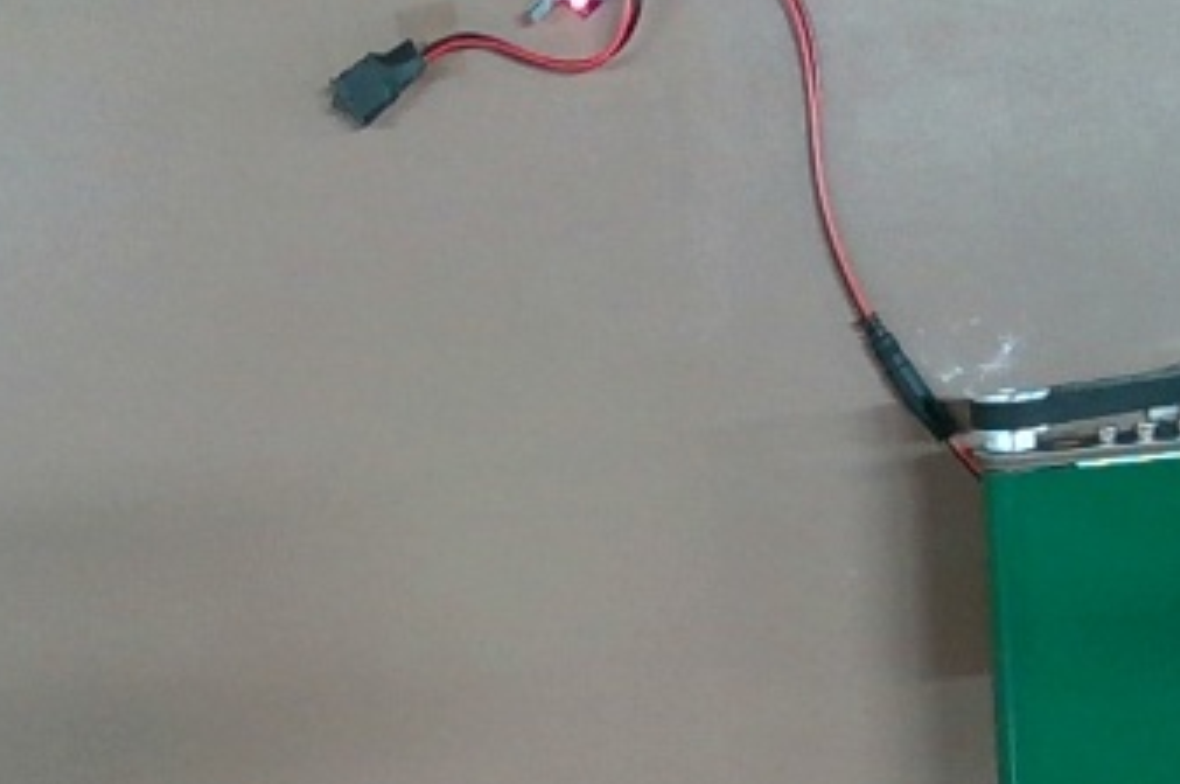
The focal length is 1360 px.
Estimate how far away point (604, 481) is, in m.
0.561
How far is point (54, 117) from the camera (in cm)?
54.8
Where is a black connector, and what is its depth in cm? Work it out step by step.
Location: (376, 78)
Endpoints: (337, 111), (419, 50)
Apparent span = √((419 − 337)² + (111 − 50)²) = 102 px
Actual span ≈ 4.0 cm
Distance = focal length × actual span ÷ apparent span = 1360 × 4.0 ÷ 102 = 53.3 cm
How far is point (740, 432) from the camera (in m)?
0.556
